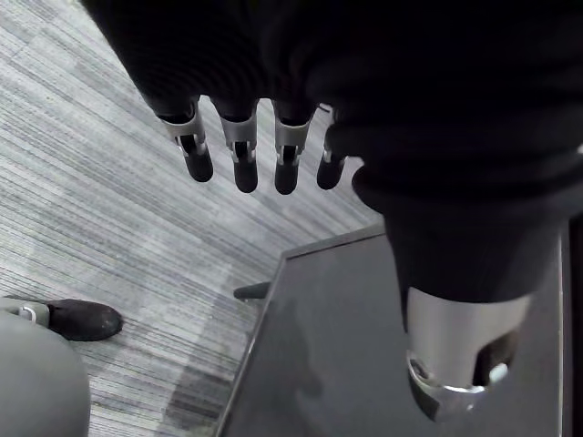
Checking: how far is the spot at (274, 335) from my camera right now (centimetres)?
36
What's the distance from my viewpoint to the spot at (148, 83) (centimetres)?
8
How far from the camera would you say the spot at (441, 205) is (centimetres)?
5
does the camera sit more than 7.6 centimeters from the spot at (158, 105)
Yes
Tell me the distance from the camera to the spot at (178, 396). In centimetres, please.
55
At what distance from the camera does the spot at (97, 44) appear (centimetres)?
58
